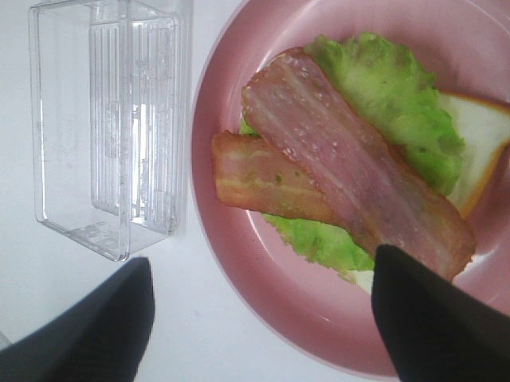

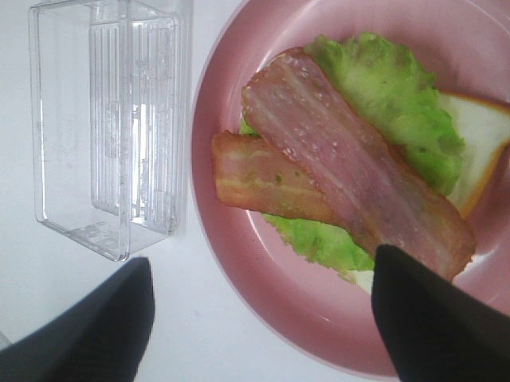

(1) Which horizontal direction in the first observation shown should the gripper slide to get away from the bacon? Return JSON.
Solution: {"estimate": "left"}
